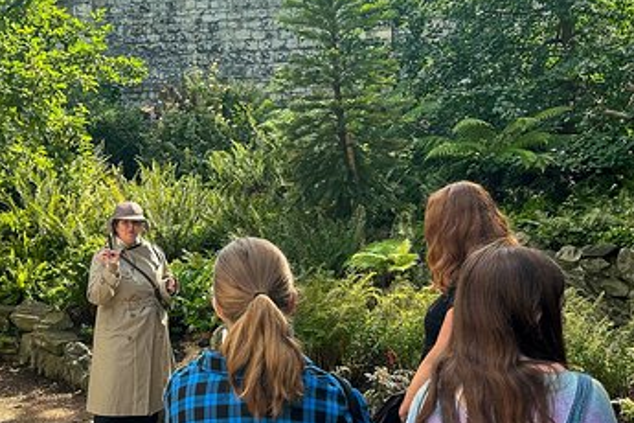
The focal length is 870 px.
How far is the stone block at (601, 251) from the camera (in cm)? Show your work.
Endpoints: (581, 251), (618, 251)
True size ≈ 36.3 cm
Size in the image = 618 - 581 = 37 px
Distance = focal length · true size / size in the image = 870 · 36.3 / 37 = 853.5 cm
